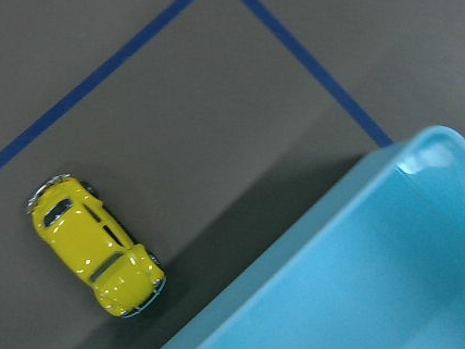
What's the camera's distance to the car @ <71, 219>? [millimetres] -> around 342 millimetres
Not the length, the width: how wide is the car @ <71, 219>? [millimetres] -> around 43 millimetres
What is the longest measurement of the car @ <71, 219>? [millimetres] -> around 116 millimetres
